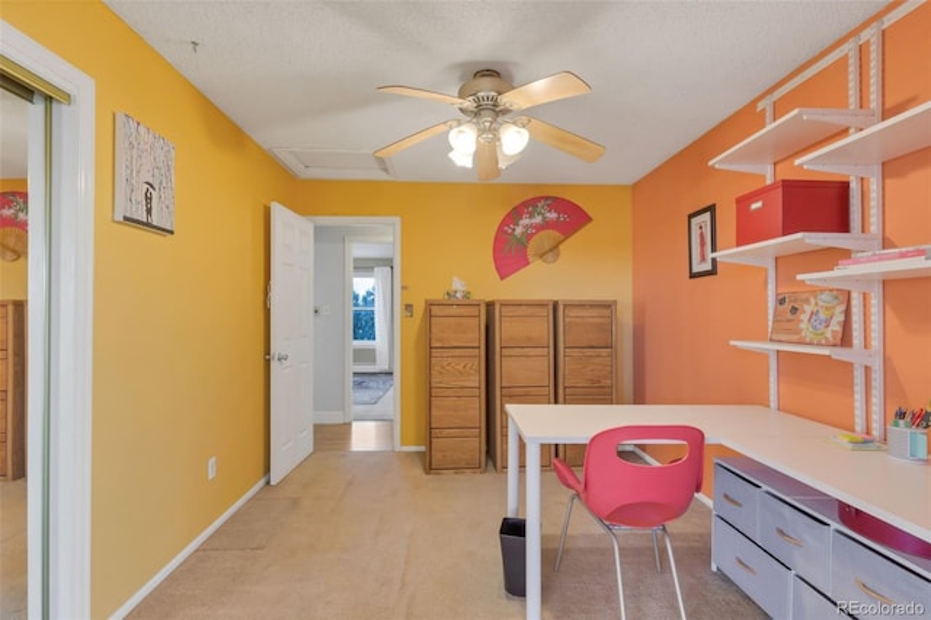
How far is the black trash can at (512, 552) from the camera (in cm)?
190.0
